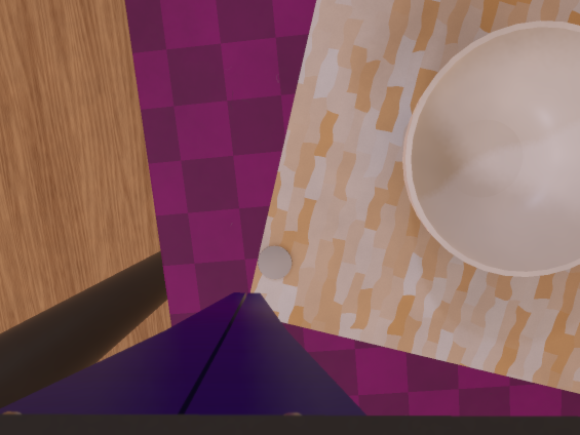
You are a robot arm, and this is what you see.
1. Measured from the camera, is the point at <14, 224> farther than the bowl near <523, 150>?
Yes.
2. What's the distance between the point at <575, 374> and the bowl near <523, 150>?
I get 17 centimetres.
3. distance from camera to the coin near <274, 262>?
It's roughly 25 centimetres from the lens.
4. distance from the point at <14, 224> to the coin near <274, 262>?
Just about 130 centimetres.
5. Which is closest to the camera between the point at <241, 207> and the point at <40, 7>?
the point at <241, 207>
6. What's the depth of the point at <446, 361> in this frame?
The point at <446, 361> sits about 25 centimetres away.
